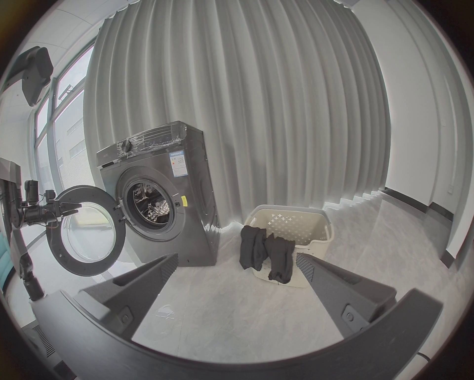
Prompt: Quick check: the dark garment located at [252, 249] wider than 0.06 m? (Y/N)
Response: Y

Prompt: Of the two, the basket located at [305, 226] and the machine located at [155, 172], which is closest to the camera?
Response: the machine

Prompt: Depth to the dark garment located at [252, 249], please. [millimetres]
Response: around 477 mm

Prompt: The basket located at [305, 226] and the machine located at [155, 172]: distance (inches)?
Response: around 32 in

